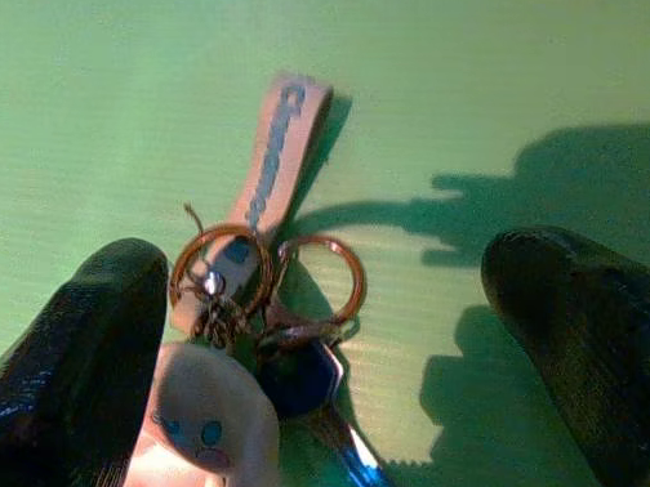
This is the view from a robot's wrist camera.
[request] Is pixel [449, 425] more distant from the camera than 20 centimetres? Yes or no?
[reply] No.
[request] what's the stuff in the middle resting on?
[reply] it's lying on a flat green surface.
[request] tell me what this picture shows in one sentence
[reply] a key with metal rings, a pale strap and a round charm with a face lies between two dark gripper fingers, with shadows falling across the green background.
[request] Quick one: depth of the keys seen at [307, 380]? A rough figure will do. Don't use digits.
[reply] Eleven centimetres.
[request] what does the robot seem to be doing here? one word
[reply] grasping
